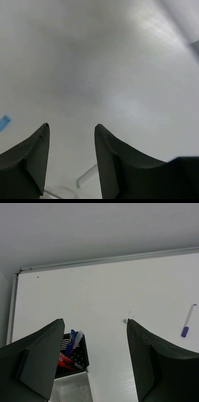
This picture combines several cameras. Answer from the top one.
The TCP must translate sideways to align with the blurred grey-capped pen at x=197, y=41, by 13 centimetres right.
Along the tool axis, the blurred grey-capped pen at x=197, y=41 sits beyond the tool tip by 8 centimetres.
